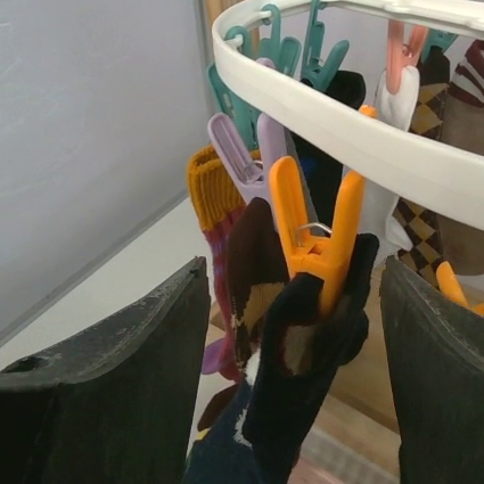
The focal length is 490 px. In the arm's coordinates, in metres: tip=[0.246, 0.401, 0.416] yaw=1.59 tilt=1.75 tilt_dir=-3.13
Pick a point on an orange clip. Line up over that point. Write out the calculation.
Orange clip: at (311, 253)
Where the gripper would land: (296, 342)
Offset right in the picture ≈ 0.005 m
Offset up in the picture ≈ 0.021 m
Picture right, in the arm's axes = (cos(yaw), sin(yaw)) = (cos(1.59), sin(1.59)) = (-0.019, 1.000)
Picture up, in the arm's axes = (-sin(yaw), cos(yaw)) = (-1.000, -0.019)
Move = offset right × picture right + offset up × picture up = 0.005 × (-0.019, 1.000) + 0.021 × (-1.000, -0.019) = (-0.021, 0.005) m
Target = tip + move = (0.246, 0.401) + (-0.021, 0.005) = (0.225, 0.406) m
Distance to move = √((-0.021)² + 0.005²) = 0.022 m
Already lined up (within 0.02 m)? 0.022 ≥ 0.02, so no
